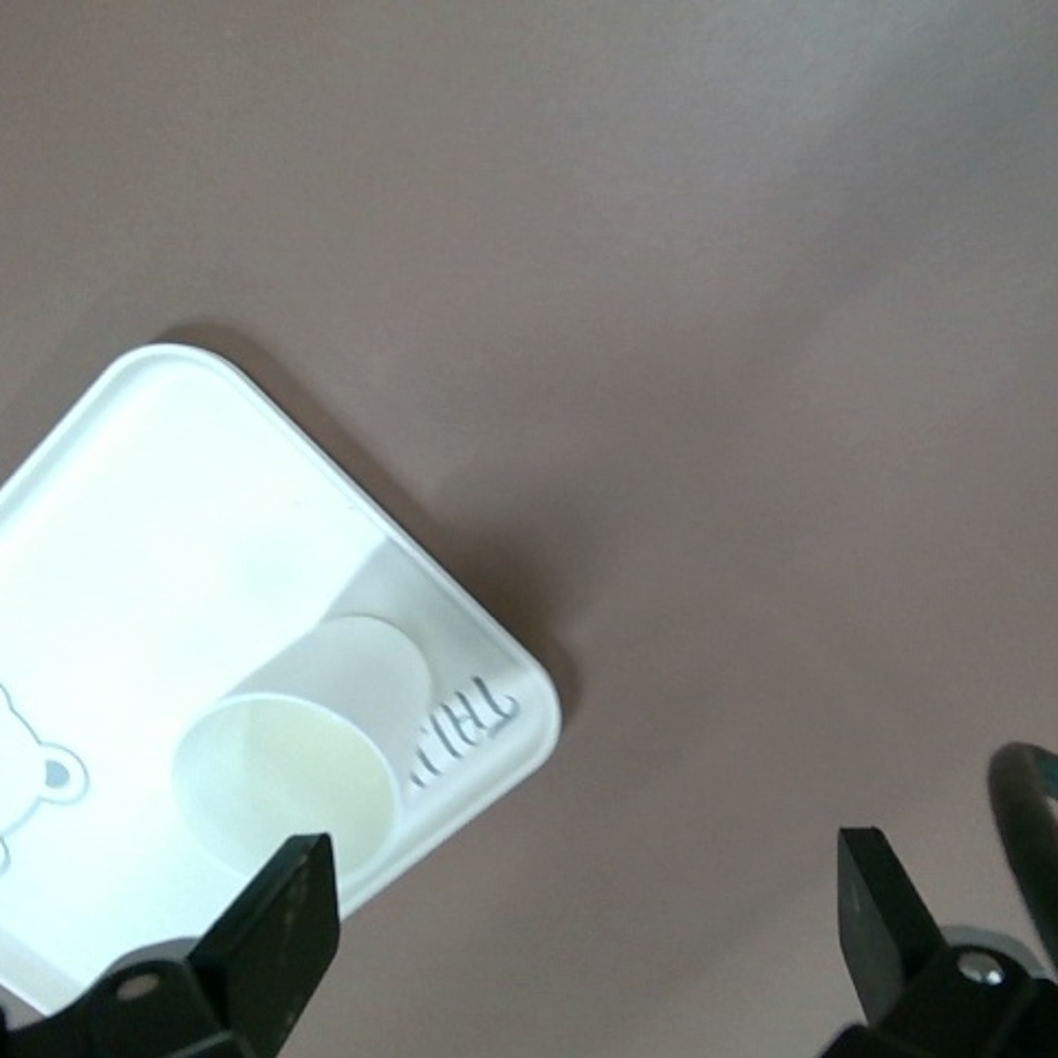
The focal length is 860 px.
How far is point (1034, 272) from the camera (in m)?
0.30
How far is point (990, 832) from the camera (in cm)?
37.1
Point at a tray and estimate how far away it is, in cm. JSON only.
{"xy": [179, 534], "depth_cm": 33.0}
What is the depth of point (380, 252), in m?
0.30
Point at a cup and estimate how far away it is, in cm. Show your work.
Location: (296, 737)
Opposite edges: (251, 674), (385, 838)
Span in the image = √((385 - 251)² + (838 - 674)²) = 212 px
Real span ≈ 7.0 cm
Depth = focal length × real span / span in the image = 860 × 7.0 / 212 = 28.4 cm
